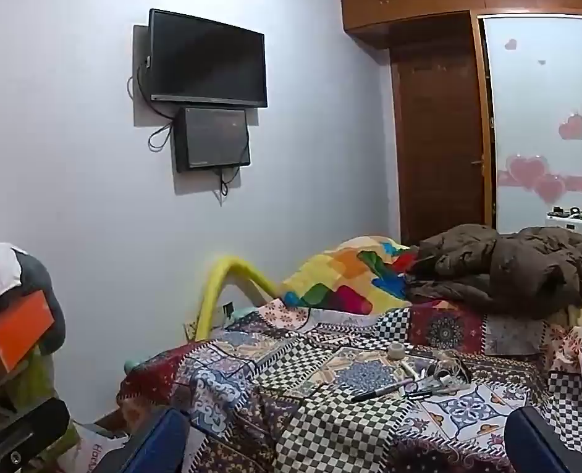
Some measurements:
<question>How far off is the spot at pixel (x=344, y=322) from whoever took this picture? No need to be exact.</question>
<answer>It's about 111 centimeters away.</answer>
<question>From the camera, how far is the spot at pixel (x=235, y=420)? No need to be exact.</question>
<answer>I'd estimate 67 centimeters.</answer>
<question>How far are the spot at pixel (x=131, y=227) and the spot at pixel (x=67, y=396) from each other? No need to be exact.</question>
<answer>Best guess: 71 centimeters.</answer>
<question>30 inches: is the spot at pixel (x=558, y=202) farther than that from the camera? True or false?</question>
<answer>True.</answer>
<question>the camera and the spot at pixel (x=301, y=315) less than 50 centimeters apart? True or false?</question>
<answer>False.</answer>
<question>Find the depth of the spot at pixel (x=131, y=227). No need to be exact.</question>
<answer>Close to 147 centimeters.</answer>
